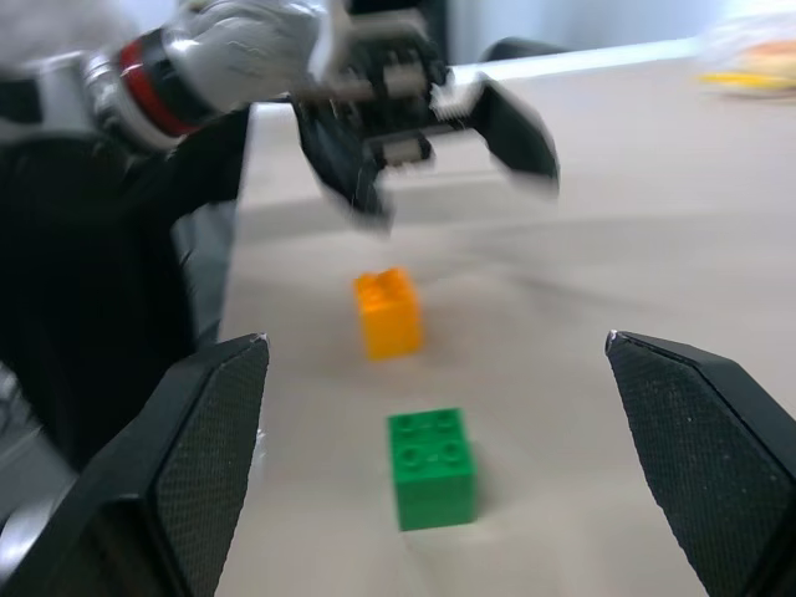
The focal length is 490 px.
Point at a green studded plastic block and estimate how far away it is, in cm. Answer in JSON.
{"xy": [429, 448], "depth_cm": 18.2}
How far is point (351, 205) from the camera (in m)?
0.249
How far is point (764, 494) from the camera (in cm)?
6.0
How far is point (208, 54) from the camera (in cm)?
26.1
